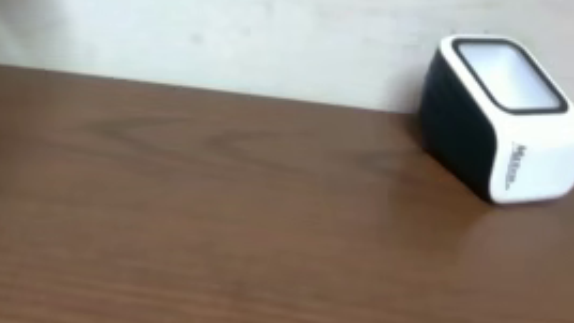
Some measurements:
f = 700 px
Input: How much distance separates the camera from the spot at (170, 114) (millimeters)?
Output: 560
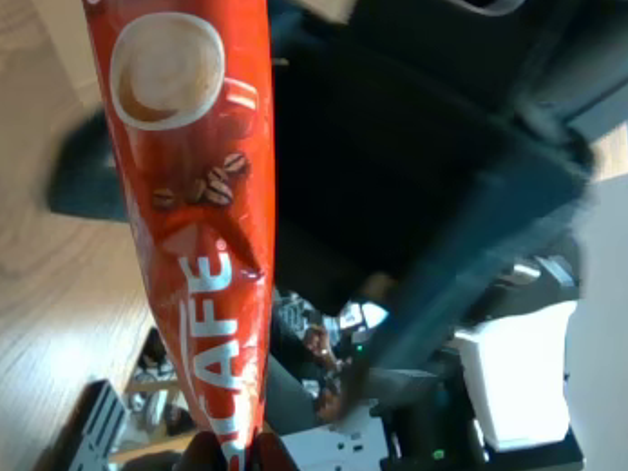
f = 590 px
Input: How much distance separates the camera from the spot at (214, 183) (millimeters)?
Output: 79
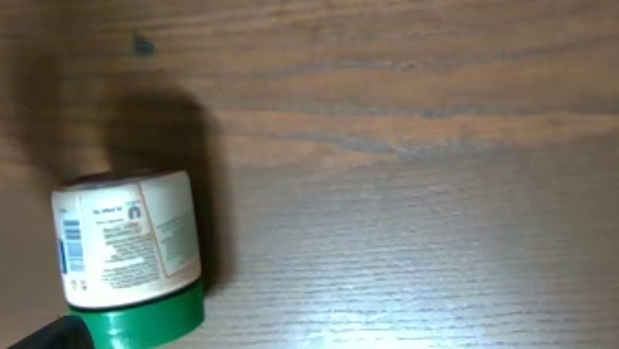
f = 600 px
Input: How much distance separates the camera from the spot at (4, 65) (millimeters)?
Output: 379
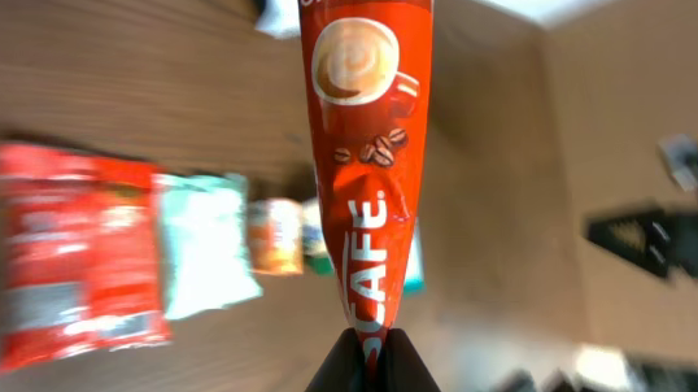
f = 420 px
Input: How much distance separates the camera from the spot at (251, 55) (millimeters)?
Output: 489
